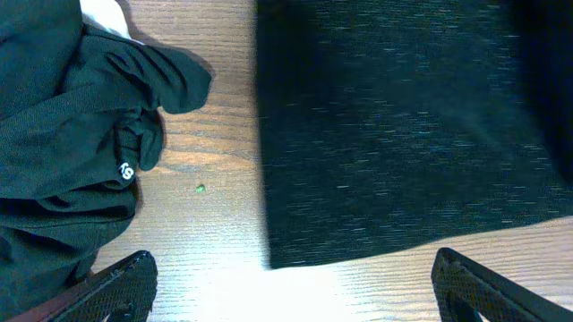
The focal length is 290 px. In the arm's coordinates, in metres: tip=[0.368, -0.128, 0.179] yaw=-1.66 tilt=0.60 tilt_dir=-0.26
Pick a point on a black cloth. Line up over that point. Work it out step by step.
Black cloth: at (88, 81)
Spot straight below the gripper: (265, 222)
Error right in the image ≈ -0.135 m
Error up in the image ≈ 0.106 m
Image right, in the arm's axes = (cos(yaw), sin(yaw)) = (cos(-1.66), sin(-1.66)) = (-0.089, -0.996)
Image up, in the arm's axes = (-sin(yaw), cos(yaw)) = (0.996, -0.089)
Move = error right × image right + error up × image up = -0.135 × (-0.089, -0.996) + 0.106 × (0.996, -0.089) = (0.118, 0.125) m
Target = tip + move = (0.368, -0.128) + (0.118, 0.125) = (0.486, -0.003) m
Distance to move = √(0.118² + 0.125²) = 0.172 m
Lined up to begin with (within 0.02 m)? 0.172 ≥ 0.02, so no
